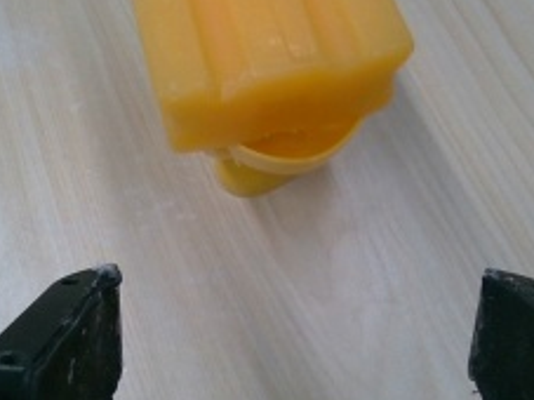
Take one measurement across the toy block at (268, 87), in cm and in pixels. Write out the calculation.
Real size ≈ 6.8 cm
Opposite edges: (154, 87), (394, 87)
Apparent size = 394 - 154 = 240 px
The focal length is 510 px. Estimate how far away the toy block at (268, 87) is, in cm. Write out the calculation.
Depth = focal length · real size / apparent size = 510 · 6.8 / 240 = 14.4 cm
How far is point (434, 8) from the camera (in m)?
0.249
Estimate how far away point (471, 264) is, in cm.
20.5
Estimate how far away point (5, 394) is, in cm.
6.4
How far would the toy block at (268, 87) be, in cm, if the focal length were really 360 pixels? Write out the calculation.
Depth = focal length · real size / apparent size = 360 · 6.8 / 240 = 10.2 cm
